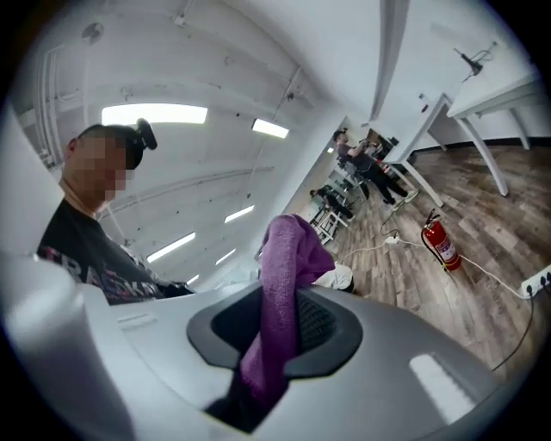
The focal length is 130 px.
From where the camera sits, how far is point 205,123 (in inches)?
70.80

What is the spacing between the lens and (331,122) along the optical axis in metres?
3.081

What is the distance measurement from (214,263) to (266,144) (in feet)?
17.639

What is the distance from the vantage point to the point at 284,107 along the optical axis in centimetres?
258.1

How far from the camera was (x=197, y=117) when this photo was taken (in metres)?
1.210

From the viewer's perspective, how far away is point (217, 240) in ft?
19.088

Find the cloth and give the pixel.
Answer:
[281,294]

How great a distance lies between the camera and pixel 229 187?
3842 millimetres

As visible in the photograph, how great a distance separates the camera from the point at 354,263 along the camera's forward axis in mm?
1900

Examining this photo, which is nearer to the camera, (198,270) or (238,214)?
(238,214)

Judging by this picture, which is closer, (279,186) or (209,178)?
(209,178)

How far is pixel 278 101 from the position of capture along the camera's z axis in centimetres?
240.7

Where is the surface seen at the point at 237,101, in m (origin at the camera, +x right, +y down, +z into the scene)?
(-0.750, -2.116, 1.836)

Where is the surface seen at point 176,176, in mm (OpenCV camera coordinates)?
(-1989, -824, 2115)

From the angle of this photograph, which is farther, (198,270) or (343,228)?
(198,270)

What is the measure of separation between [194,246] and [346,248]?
17.031 feet

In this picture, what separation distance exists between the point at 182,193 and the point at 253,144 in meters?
2.135

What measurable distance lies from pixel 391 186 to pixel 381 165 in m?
1.472
